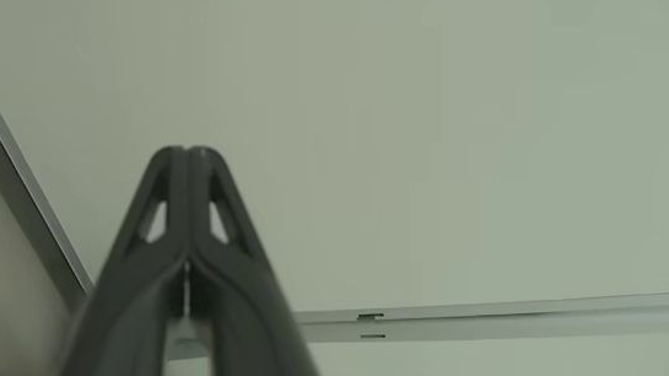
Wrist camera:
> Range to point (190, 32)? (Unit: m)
It's about 0.593 m away.
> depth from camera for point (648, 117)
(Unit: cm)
It's about 68.9 cm away.
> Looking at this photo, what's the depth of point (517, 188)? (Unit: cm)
Estimated at 75.1 cm.
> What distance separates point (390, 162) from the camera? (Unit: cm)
Roughly 71.9 cm from the viewpoint.
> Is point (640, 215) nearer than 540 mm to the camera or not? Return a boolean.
False
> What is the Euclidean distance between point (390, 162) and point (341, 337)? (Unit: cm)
It's about 33.5 cm.
